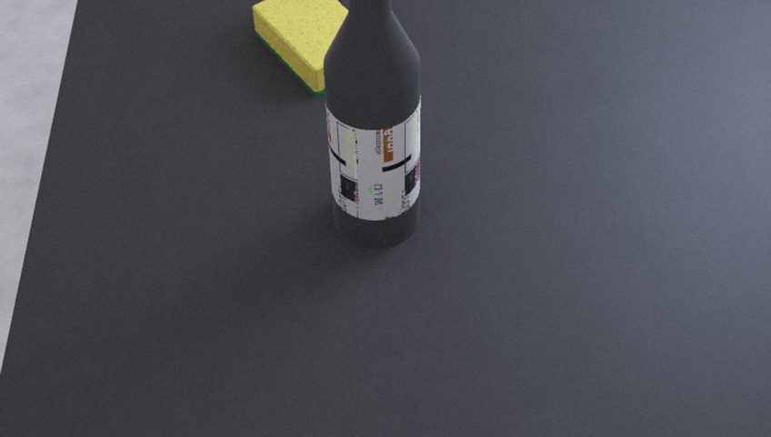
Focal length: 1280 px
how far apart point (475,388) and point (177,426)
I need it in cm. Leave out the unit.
23.8
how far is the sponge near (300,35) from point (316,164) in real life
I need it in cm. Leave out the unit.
14.0
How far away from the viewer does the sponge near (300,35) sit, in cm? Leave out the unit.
123.8
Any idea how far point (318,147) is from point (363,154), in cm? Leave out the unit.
17.8
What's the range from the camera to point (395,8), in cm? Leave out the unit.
131.9
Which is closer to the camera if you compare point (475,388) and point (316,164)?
point (475,388)
